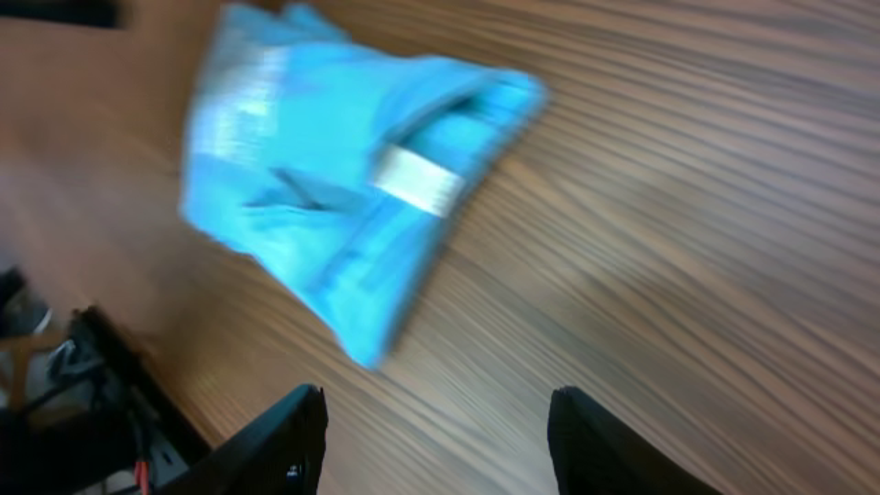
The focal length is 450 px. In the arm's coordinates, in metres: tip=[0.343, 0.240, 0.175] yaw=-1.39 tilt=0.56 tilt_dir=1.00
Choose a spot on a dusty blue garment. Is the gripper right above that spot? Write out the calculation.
Dusty blue garment: pixel (307, 103)
Where the gripper would land: (569, 289)
Gap right in the picture: about -0.158 m
Gap up in the picture: about 0.114 m
Picture right, in the arm's axes = (cos(yaw), sin(yaw)) = (cos(-1.39), sin(-1.39)) = (0.180, -0.984)
Picture up, in the arm's axes = (-sin(yaw), cos(yaw)) = (0.984, 0.180)
Move = gap right * picture right + gap up * picture up = -0.158 * (0.180, -0.984) + 0.114 * (0.984, 0.180) = (0.084, 0.176) m
Goal = tip + move = (0.343, 0.240) + (0.084, 0.176) = (0.427, 0.416) m
Length of the move = sqrt(0.084^2 + 0.176^2) = 0.195 m
Lined up (within 0.02 m)? 0.195 >= 0.02, so no
